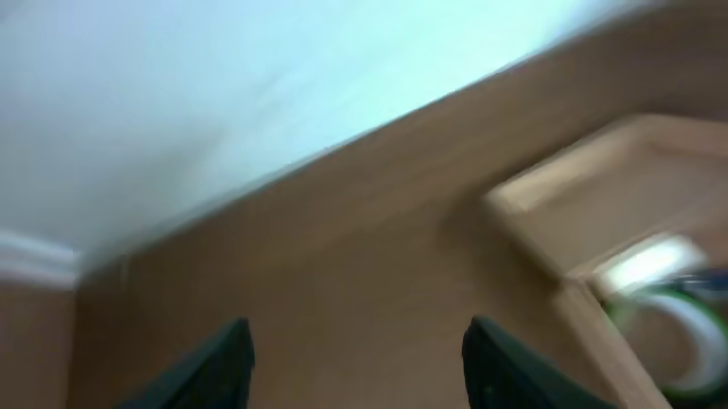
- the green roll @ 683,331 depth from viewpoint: 13 in
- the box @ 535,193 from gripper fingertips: 17 in
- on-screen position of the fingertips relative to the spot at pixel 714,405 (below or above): above
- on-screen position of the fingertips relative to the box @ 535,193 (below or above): below
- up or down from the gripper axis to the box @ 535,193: down
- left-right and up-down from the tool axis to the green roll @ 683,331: 11 in right; 7 in down
